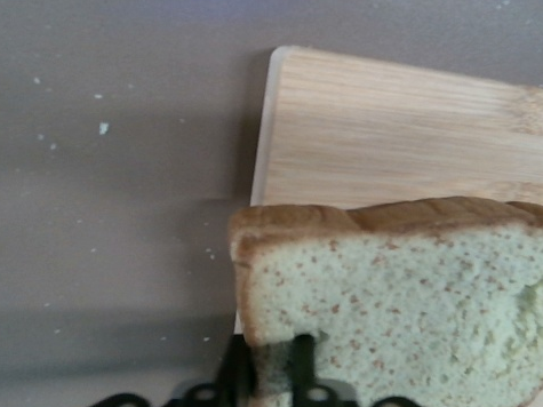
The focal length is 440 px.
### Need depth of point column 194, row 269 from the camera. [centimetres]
16.7

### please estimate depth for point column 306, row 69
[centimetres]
13.8

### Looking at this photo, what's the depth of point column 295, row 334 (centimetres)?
14.5

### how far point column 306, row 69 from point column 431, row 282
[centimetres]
8.4

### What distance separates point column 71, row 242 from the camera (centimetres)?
15.5

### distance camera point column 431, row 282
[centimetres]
15.2

